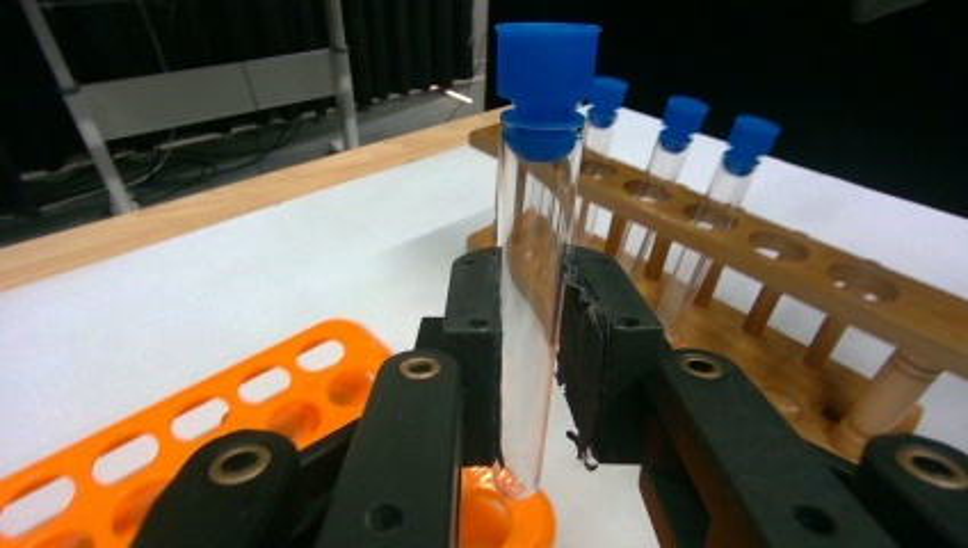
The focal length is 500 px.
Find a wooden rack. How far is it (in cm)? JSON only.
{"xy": [848, 286], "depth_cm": 18.6}
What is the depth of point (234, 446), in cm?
6.0
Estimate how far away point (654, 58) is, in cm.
109.6
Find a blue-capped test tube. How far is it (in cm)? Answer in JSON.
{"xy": [683, 115], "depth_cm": 20.4}
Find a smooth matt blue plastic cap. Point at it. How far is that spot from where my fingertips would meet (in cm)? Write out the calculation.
Where the fingertips would meet: pixel (526, 307), depth ≈ 11.4 cm
Smooth matt blue plastic cap: pixel (754, 131), depth ≈ 18.6 cm
Ahead = object depth - fingertip depth = 18.6 - 11.4 = 7.2 cm
Right of the fingertips ≈ 9.3 cm
Down from the fingertips ≈ -6.2 cm
Total distance = √(ahead² + right² + down²) = √(7.2² + 9.3² + (-6.2)²) = 13.3 cm
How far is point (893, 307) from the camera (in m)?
0.168
